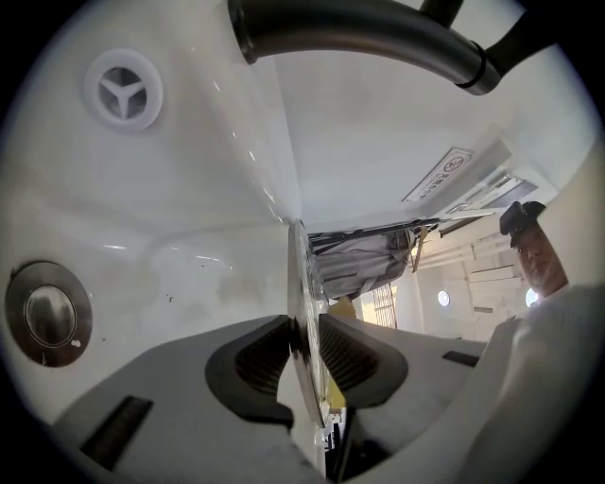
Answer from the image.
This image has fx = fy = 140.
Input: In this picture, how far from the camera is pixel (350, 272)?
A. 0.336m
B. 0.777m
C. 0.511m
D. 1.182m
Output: B.
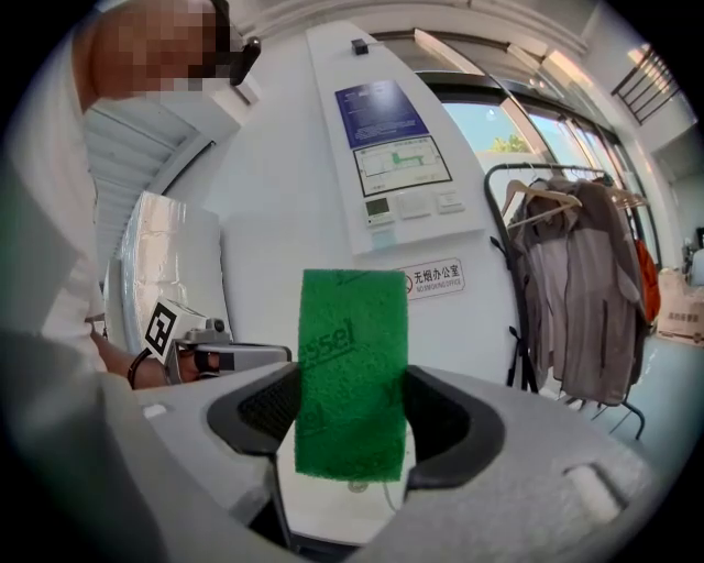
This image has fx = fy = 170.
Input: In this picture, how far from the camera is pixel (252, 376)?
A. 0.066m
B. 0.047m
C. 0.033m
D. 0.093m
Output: A.
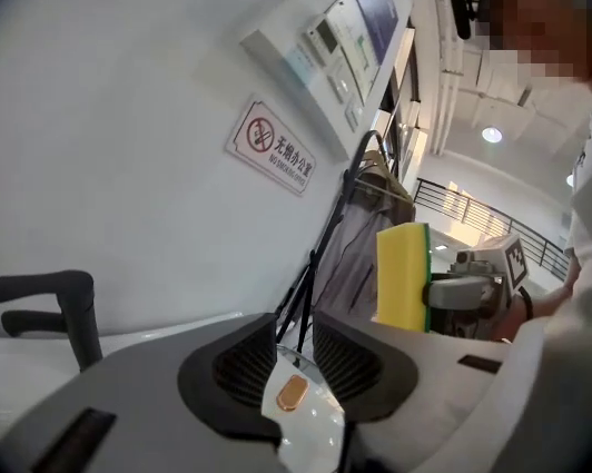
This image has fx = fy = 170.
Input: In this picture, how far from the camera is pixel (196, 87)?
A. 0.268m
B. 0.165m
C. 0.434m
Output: B.
